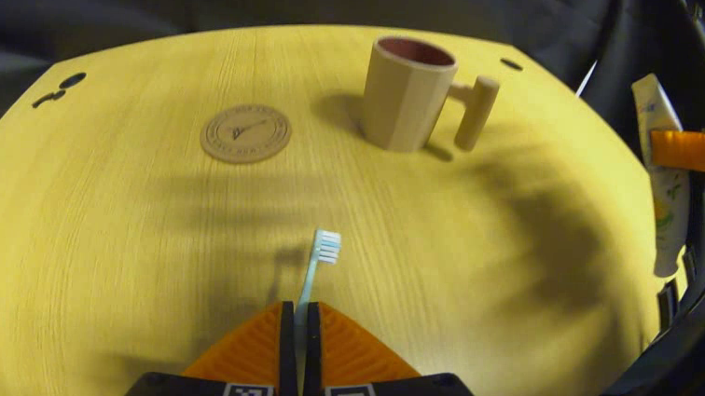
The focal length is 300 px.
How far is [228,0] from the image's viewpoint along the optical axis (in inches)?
14.51

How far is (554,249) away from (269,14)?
576 millimetres

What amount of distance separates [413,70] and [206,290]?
0.234 metres

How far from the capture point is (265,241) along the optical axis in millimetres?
211

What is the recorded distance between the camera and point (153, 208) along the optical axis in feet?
0.688

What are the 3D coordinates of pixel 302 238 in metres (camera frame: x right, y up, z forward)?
(-0.036, -0.035, 0.217)

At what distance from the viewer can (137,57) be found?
369mm

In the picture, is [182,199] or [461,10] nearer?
[182,199]

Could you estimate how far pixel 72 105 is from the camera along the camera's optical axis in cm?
27.1

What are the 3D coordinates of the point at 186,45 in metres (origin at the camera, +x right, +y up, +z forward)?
(-0.283, 0.306, 0.399)

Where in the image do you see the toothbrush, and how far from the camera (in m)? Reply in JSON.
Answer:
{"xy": [321, 252], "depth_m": 0.172}

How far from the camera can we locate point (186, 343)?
14.9cm

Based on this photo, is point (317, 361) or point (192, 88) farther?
point (192, 88)

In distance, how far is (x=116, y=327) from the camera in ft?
0.463

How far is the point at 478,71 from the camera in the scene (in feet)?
1.468

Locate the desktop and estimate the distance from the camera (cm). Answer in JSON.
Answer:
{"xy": [80, 254], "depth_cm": 16.5}

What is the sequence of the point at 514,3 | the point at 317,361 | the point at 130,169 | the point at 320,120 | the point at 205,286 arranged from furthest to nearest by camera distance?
the point at 514,3, the point at 320,120, the point at 130,169, the point at 205,286, the point at 317,361

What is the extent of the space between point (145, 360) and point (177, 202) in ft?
0.486

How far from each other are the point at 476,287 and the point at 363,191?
13.0 cm
